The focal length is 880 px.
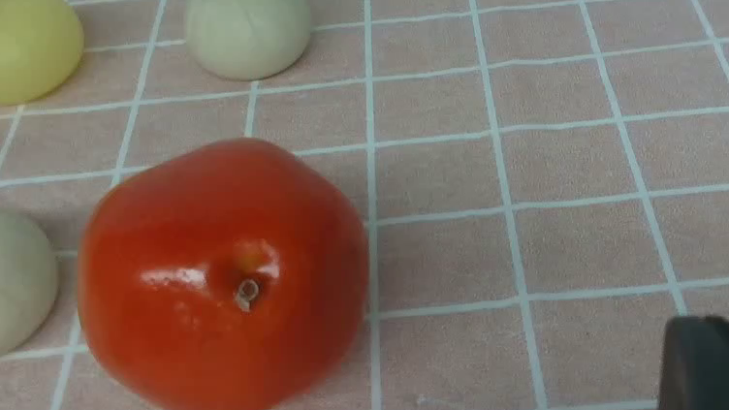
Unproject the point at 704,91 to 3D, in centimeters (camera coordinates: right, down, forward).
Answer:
(13.3, -4.4, 33.5)

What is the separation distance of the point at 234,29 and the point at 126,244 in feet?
0.514

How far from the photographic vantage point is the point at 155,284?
21.8cm

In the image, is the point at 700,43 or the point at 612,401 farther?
the point at 700,43

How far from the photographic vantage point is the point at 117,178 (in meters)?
0.344

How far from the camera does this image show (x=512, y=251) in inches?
11.57

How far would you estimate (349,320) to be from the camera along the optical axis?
0.245 m

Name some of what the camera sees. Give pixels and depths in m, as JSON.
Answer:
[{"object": "red fruit", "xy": [225, 280], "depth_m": 0.217}]

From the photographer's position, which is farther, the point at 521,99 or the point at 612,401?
the point at 521,99

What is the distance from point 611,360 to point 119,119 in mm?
220

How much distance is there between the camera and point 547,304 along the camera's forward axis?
0.910ft

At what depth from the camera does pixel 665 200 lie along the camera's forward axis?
300mm

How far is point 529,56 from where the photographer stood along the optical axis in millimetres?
363

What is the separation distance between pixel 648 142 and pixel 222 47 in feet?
0.569

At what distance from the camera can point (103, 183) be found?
0.344 meters

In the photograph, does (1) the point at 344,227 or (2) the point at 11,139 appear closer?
(1) the point at 344,227

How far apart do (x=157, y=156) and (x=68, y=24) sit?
80 millimetres

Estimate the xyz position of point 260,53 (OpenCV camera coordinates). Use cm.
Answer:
(-4.2, -6.2, 36.2)
